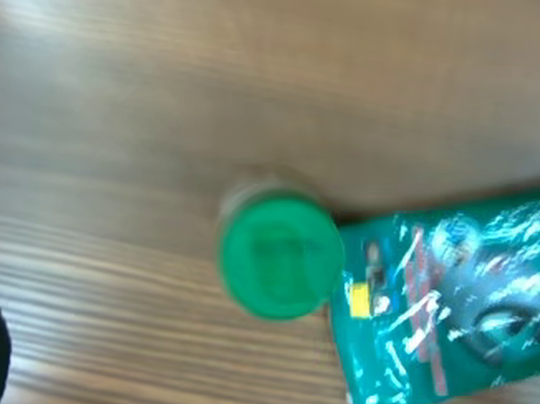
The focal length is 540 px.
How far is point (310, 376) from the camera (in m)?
0.385
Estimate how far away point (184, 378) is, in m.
0.376
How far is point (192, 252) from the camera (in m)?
0.370
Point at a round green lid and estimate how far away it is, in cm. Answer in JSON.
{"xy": [280, 247], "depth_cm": 29.2}
